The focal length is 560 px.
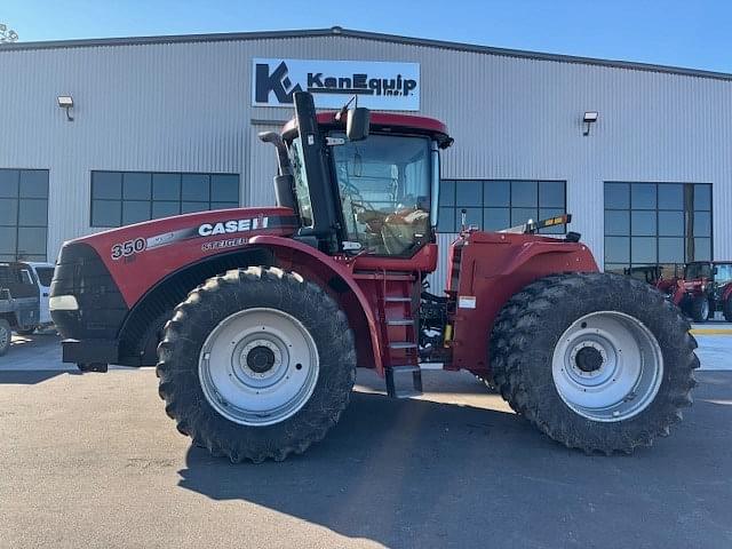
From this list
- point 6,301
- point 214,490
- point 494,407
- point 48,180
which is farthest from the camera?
point 48,180

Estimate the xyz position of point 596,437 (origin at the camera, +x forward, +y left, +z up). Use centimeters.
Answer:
(474, -194, -137)

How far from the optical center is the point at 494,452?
4.82 meters

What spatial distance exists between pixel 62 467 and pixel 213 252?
2097mm

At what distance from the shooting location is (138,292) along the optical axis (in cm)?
500

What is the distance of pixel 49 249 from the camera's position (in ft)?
61.5

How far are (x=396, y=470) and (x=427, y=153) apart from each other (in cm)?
295

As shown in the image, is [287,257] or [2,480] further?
[287,257]

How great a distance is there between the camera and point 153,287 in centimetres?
503

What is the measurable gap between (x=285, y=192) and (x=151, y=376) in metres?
4.42

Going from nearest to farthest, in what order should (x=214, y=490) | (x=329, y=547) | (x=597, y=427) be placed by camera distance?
1. (x=329, y=547)
2. (x=214, y=490)
3. (x=597, y=427)

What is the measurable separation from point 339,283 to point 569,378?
2265 millimetres

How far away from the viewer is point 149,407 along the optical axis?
640 centimetres

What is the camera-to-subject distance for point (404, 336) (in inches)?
206

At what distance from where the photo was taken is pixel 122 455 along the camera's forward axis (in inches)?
185

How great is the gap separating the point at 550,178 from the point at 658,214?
4727 millimetres

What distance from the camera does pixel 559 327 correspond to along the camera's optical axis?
4.85 m

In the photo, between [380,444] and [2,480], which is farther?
[380,444]

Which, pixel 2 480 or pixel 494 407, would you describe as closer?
pixel 2 480

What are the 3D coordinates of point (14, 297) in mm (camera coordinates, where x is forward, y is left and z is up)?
(11945, 7470, -498)

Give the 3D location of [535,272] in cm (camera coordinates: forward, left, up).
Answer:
(546, -165, 2)

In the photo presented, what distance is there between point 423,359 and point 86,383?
17.1ft

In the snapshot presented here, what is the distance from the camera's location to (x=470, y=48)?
19125 millimetres
